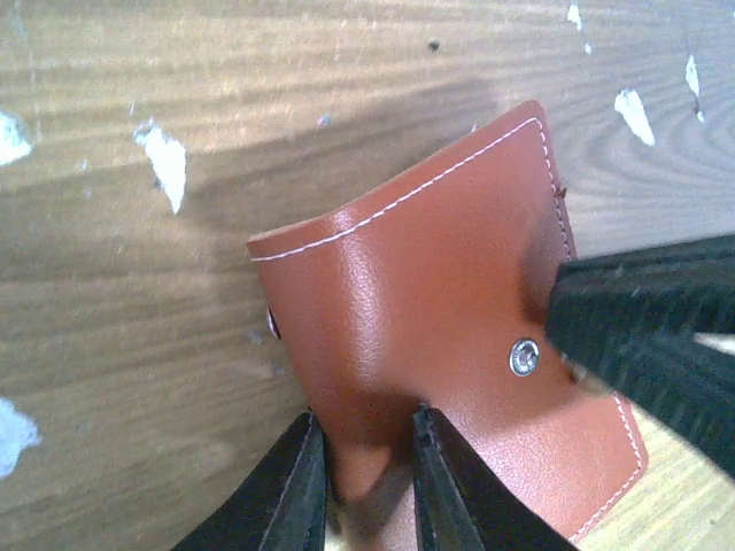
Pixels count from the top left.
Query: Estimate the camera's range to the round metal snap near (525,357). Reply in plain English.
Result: Roughly 10.2 cm from the viewpoint.
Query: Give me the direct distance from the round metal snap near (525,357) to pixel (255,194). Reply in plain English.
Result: About 6.9 cm.
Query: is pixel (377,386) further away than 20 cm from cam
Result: no
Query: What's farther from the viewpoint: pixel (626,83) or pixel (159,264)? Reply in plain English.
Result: Pixel (626,83) is deeper.
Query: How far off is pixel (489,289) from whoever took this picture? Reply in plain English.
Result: Close to 9.5 cm.
